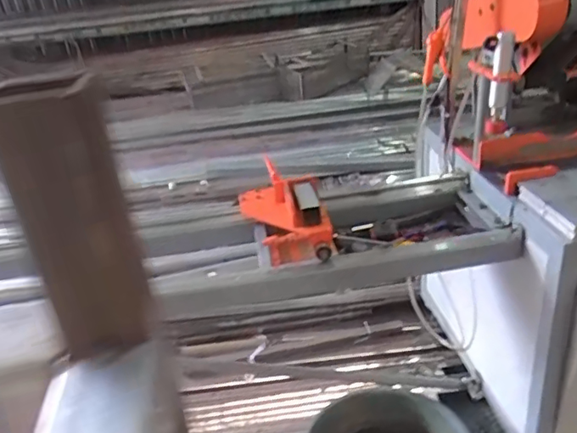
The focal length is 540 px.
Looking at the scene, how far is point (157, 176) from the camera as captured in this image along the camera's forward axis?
2.88 meters

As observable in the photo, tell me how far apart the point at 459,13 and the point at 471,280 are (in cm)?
69.7

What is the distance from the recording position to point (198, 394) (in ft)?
5.74

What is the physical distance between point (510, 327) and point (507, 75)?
62.8 centimetres

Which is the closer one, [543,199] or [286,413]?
[543,199]

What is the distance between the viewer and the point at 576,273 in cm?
104.8

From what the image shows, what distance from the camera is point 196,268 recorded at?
85.44 inches

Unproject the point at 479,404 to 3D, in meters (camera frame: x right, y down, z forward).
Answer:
(0.552, 0.542, 1.557)

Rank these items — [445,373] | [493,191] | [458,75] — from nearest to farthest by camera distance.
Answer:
[493,191], [458,75], [445,373]

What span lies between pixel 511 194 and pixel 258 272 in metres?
0.58

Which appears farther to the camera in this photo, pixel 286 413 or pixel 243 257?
pixel 243 257

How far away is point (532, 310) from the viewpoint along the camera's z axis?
4.187 ft

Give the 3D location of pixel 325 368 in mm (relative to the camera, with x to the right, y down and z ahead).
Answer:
(126, 515, 1838)

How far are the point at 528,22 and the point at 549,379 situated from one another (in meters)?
0.78

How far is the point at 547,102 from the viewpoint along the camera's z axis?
5.226ft

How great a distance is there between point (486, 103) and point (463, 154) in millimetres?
259

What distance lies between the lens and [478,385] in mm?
1531

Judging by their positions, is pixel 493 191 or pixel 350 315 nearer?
pixel 493 191

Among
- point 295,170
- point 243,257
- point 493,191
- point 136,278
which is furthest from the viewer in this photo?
point 295,170

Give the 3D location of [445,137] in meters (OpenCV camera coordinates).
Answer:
(0.429, -0.214, 1.473)

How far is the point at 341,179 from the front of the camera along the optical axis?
280.2 centimetres

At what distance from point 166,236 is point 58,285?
43.17 inches

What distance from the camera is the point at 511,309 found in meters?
1.35
